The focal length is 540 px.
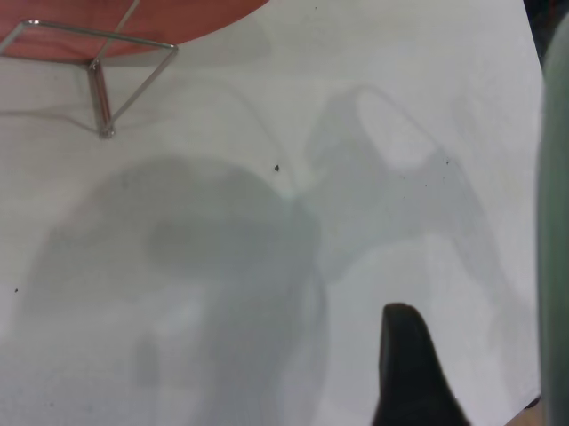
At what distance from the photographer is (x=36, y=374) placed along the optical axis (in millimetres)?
258

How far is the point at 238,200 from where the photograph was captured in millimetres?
353

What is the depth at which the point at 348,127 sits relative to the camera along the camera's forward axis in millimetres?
438

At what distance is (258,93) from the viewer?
37.9cm

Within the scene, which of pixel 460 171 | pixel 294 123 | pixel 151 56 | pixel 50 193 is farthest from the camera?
pixel 460 171

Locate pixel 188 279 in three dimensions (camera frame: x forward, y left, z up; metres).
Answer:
(0.319, 0.060, -0.035)

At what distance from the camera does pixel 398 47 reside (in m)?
0.50

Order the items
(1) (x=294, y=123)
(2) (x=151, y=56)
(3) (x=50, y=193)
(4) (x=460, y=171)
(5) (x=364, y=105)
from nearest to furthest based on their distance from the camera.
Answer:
1. (3) (x=50, y=193)
2. (2) (x=151, y=56)
3. (1) (x=294, y=123)
4. (5) (x=364, y=105)
5. (4) (x=460, y=171)

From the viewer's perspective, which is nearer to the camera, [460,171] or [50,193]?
[50,193]

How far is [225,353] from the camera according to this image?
32.8 centimetres

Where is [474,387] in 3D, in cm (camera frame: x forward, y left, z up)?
(49.4, -16.5, -15.2)

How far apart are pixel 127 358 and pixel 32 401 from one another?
0.05 metres

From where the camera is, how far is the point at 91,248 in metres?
0.28

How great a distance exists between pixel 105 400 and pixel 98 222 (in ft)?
0.30

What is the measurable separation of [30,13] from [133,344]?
0.562 feet

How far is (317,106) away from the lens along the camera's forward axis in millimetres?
418

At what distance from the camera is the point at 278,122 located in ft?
1.27

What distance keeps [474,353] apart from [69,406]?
1.197 feet

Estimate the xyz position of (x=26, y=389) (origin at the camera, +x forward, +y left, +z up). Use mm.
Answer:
(254, 122, -79)

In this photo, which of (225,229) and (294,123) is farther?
(294,123)

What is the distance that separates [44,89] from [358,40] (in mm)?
273

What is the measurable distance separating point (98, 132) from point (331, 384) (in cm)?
22.5
